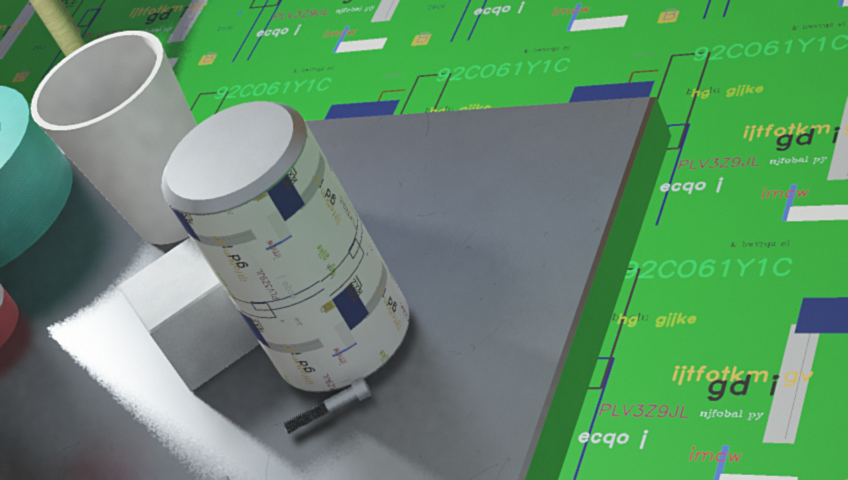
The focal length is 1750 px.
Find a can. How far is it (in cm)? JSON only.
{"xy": [287, 245], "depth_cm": 71.7}
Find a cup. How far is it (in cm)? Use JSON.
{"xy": [125, 133], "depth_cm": 84.5}
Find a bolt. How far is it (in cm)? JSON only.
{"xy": [330, 405], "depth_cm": 76.3}
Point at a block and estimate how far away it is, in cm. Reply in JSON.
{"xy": [189, 314], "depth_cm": 79.2}
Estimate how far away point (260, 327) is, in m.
0.75
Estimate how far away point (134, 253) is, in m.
0.91
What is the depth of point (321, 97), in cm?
218.9
